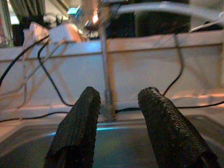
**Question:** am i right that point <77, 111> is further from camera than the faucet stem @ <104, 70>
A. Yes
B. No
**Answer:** B

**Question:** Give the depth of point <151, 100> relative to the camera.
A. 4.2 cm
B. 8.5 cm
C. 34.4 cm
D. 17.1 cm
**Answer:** B

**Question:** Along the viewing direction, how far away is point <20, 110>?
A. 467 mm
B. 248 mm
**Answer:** A

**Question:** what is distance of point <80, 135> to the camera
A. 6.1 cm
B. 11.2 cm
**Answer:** A

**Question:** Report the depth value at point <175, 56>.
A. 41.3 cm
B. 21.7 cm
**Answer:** A

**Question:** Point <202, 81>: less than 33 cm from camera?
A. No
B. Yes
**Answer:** A

